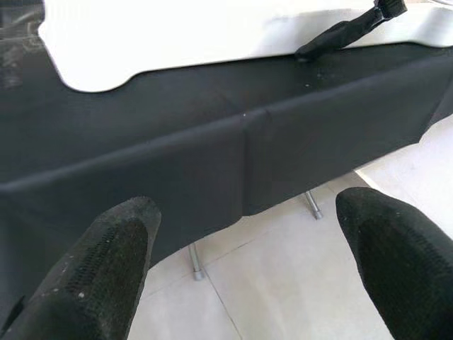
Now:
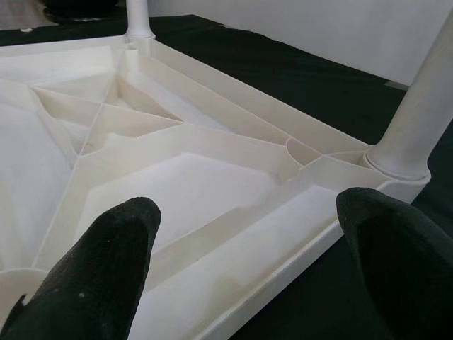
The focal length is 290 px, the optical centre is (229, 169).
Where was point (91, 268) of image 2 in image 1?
on the gripper
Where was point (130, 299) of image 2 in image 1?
on the gripper
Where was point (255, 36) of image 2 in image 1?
out of view
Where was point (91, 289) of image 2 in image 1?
on the gripper
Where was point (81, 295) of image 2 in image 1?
on the gripper
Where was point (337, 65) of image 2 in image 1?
out of view
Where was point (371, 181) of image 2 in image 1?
out of view
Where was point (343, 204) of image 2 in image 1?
on the gripper
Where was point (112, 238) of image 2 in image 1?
on the gripper
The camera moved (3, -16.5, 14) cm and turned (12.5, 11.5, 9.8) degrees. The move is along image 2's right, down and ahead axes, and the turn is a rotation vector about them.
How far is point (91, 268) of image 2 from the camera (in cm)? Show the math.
Match in image 1: it moves with the camera, so can't triangulate
Depth by eye ≈ 6.3 cm
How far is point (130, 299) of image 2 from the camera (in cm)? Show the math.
Match in image 1: it moves with the camera, so can't triangulate
Depth by eye ≈ 7.1 cm
